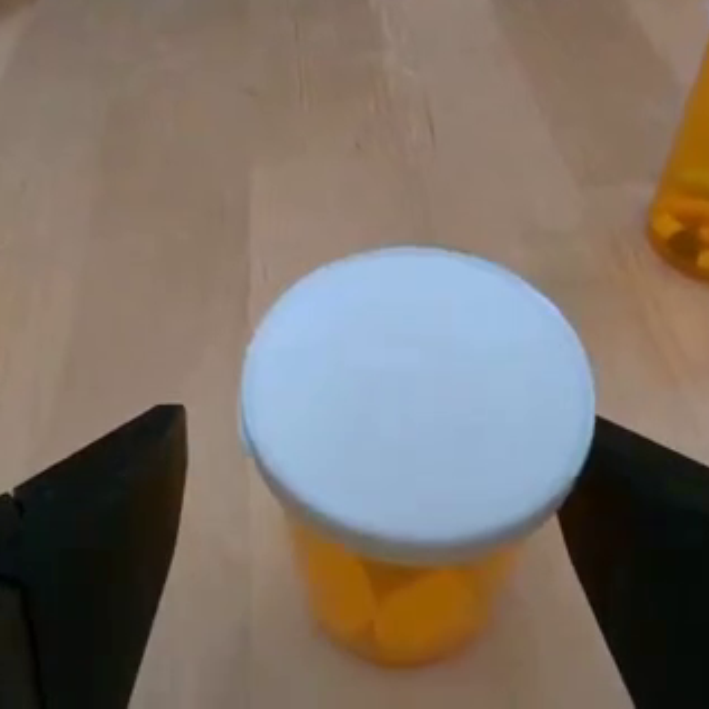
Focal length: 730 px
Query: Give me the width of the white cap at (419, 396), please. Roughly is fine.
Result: 4 centimetres.
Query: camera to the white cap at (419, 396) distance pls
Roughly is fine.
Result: 8 centimetres.
